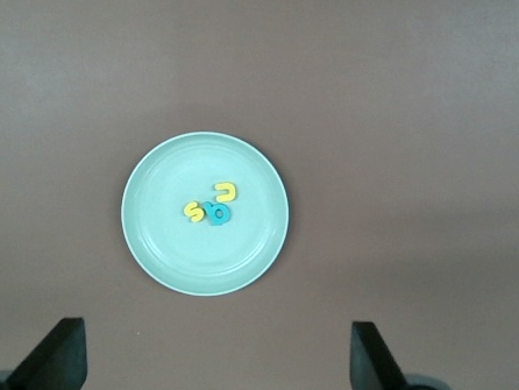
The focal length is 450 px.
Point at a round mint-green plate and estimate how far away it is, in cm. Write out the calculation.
Location: (200, 257)
Opposite edges: (121, 213), (288, 213)
Size in the image = 288 - 121 = 167 px
Actual size ≈ 19.9 cm
Depth = focal length × actual size / size in the image = 450 × 19.9 / 167 = 53.6 cm
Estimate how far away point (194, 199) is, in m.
0.555
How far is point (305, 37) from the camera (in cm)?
54.3
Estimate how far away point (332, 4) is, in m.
0.539
